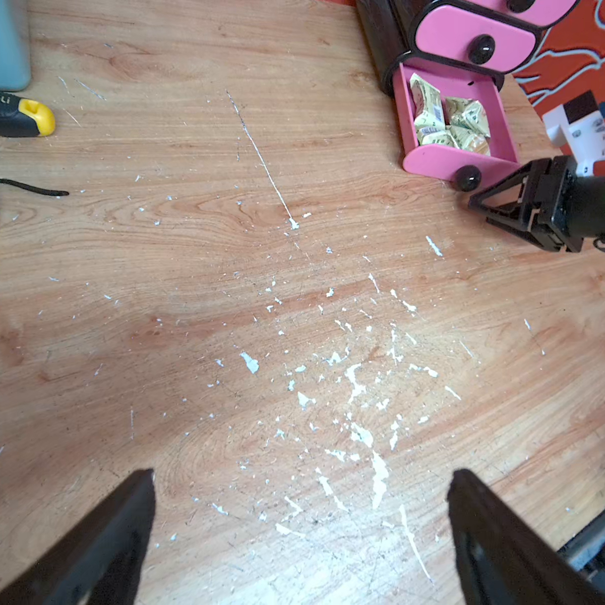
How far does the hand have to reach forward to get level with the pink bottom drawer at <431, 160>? Close to 37.6 cm.
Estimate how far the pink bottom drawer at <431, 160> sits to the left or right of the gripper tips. Close to 16.5 cm right.
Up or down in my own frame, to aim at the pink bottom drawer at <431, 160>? Shift up, then it points at the pink bottom drawer at <431, 160>.
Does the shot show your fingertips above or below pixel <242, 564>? In the shot, the fingertips are above pixel <242, 564>.
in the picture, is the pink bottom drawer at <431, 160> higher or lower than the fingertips The pink bottom drawer at <431, 160> is higher in the picture.
